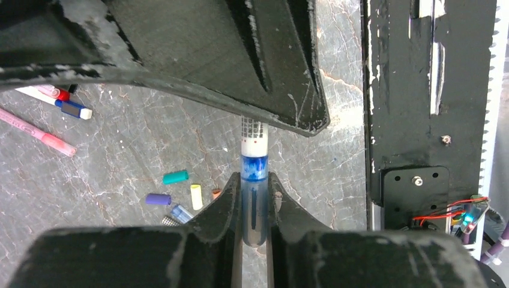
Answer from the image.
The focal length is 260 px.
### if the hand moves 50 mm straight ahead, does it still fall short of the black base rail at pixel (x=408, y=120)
Yes.

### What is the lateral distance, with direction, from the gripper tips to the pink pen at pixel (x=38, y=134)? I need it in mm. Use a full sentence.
Compared with the fingertips, the pink pen at pixel (x=38, y=134) sits off to the side by 268 mm left.

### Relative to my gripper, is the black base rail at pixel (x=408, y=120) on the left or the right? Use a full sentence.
Aligning the TCP with the black base rail at pixel (x=408, y=120) requires a shift to the right.

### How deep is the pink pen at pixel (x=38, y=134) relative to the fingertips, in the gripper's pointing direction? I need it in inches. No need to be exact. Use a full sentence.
Ignoring sideways offset, the pink pen at pixel (x=38, y=134) is ahead of the fingertips along the gripper's pointing direction by 5 in.

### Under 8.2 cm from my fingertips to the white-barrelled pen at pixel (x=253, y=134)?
Yes.

